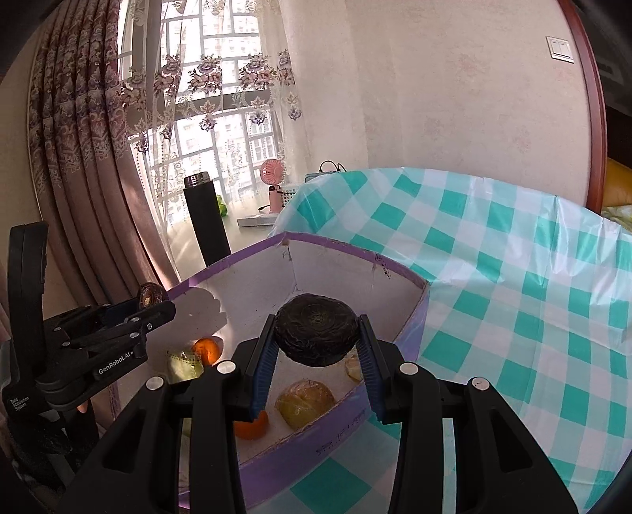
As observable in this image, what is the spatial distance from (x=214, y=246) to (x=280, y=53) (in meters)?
0.93

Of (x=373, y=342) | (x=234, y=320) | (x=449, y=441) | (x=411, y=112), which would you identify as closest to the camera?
(x=373, y=342)

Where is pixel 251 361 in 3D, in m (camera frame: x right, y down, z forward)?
(-0.025, 0.037, 0.084)

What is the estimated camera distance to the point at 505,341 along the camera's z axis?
26.2 cm

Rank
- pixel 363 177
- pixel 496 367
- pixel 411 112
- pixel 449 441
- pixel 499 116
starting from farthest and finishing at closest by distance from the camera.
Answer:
1. pixel 411 112
2. pixel 499 116
3. pixel 363 177
4. pixel 496 367
5. pixel 449 441

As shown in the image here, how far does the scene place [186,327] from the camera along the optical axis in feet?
1.03

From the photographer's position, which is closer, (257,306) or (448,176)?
(257,306)

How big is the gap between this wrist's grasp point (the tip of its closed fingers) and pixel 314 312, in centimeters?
1.9

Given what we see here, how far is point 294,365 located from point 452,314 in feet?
0.83

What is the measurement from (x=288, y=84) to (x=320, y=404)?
3.731 ft

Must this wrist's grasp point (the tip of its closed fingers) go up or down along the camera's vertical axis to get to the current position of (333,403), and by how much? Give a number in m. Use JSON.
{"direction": "down", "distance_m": 0.118}

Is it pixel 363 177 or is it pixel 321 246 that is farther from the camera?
pixel 363 177

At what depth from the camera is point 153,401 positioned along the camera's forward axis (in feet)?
0.18

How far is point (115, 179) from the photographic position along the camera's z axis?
47.7 cm

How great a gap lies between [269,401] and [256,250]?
0.712ft

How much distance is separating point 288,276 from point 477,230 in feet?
1.29

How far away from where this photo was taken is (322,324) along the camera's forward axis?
10.9 centimetres

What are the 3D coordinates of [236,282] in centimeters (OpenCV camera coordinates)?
(-12.4, 3.1, 35.6)

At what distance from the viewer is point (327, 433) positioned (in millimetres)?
148

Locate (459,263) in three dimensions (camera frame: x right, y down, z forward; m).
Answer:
(0.260, 0.001, 0.391)

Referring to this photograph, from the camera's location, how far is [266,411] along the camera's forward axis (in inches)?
9.66

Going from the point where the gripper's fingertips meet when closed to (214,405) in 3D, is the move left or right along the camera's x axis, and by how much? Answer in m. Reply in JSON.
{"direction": "left", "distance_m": 0.032}

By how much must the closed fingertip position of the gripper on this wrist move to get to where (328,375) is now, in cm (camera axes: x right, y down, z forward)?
(1.3, 10.5, 15.3)

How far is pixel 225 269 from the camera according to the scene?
341 mm

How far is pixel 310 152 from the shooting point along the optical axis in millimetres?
1044

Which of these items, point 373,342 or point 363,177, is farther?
point 363,177

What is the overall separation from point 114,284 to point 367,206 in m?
0.75
